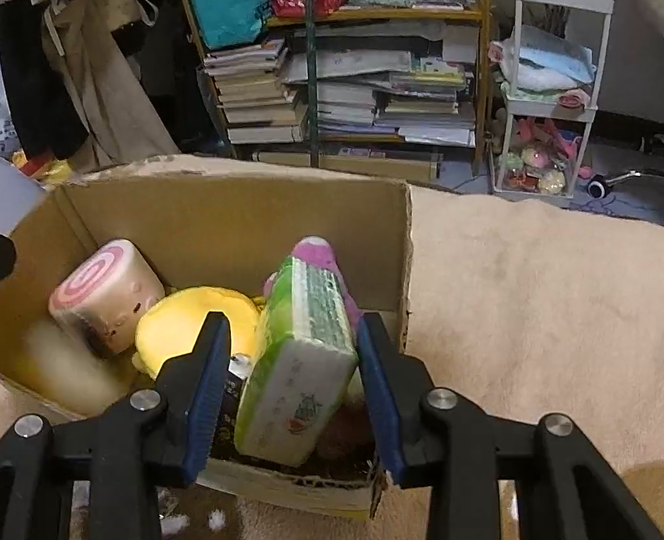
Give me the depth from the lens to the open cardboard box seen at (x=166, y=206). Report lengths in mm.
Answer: 232
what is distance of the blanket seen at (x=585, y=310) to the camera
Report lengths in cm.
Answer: 25.2
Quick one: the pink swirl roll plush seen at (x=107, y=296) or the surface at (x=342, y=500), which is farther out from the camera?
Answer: pink swirl roll plush seen at (x=107, y=296)
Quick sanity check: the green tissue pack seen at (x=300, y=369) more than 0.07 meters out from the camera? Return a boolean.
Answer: True
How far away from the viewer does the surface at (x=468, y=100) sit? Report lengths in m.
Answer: 0.850
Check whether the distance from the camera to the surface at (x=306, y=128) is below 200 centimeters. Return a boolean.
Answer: True
